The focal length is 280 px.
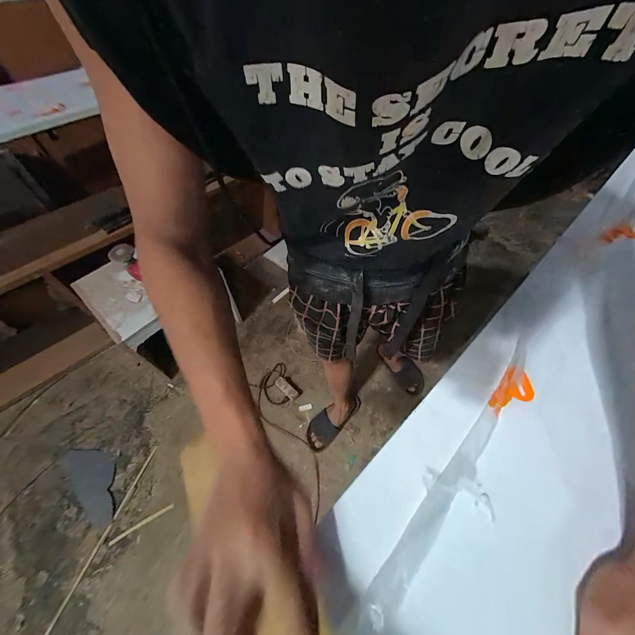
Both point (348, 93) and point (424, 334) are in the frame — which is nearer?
point (348, 93)

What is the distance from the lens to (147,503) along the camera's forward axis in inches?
40.77

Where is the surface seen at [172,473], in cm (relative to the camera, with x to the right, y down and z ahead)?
(-57.3, 61.6, 110.0)

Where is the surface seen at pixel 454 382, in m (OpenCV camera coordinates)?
(0.169, 0.081, 0.345)

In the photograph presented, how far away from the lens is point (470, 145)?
0.691ft

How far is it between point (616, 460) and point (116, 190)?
75.63 inches

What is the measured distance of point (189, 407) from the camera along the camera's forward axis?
127.0cm

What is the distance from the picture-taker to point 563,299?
400mm

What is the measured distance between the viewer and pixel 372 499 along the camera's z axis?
279mm

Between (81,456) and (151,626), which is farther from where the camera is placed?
(81,456)

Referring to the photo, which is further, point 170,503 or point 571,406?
point 170,503

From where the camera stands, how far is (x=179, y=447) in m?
1.179

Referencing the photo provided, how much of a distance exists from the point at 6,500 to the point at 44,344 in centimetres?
78.4

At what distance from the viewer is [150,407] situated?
128.1cm

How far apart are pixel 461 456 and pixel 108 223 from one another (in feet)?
4.709

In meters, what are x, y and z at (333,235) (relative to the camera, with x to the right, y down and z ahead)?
(0.022, -0.108, 0.370)

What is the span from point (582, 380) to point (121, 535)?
1.384 m

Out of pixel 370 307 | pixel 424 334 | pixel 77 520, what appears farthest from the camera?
pixel 77 520

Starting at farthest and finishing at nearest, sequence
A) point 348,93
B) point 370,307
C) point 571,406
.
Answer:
point 370,307
point 571,406
point 348,93

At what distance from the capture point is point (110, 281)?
108.5 centimetres

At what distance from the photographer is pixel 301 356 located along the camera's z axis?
1332 millimetres

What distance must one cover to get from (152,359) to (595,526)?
4.289 ft

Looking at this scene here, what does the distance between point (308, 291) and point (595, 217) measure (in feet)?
1.750
